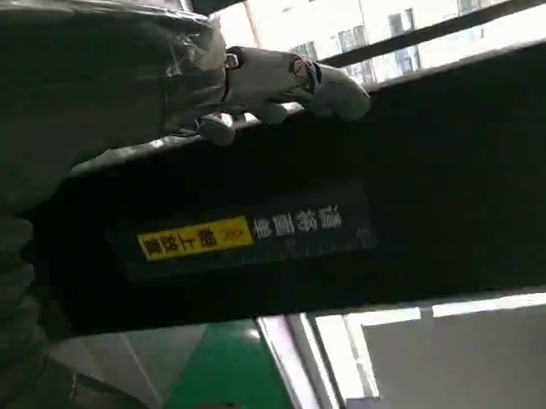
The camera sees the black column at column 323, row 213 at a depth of 23.7 cm.
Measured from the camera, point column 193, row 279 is 28.7 cm away.
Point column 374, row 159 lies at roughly 21.6 cm from the camera.
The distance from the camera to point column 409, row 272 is 23.7 cm.
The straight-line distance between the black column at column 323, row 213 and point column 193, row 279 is 11.8 cm.
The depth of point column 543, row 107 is 18.6 cm.
